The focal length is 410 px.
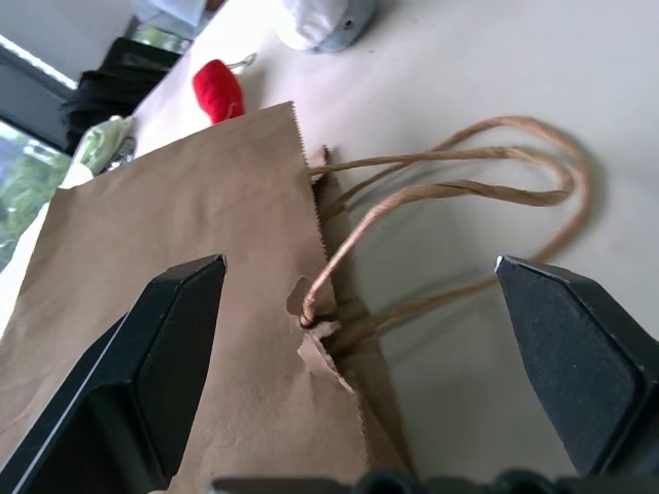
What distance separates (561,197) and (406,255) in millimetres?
55

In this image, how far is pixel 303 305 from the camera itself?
0.434ft

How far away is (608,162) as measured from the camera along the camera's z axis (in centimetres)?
12.2

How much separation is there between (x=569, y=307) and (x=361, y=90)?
0.608 feet

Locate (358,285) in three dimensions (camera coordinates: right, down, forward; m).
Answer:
(0.012, 0.014, 0.155)

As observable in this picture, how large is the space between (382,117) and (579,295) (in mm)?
150

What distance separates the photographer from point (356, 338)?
13.8 cm

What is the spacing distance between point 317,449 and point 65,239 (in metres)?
0.176

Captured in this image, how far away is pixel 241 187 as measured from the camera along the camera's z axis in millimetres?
174

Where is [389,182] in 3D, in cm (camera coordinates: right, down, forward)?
(2.7, -2.9, 17.7)

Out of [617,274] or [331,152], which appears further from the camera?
[331,152]

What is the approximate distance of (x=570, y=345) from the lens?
73mm

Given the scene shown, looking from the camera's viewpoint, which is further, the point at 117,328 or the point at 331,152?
the point at 331,152

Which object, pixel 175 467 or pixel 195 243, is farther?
pixel 195 243

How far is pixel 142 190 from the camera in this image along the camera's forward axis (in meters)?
0.202

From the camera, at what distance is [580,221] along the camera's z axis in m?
0.120

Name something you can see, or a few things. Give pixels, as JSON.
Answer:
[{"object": "cord handle", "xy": [453, 188]}]

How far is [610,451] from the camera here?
0.212ft
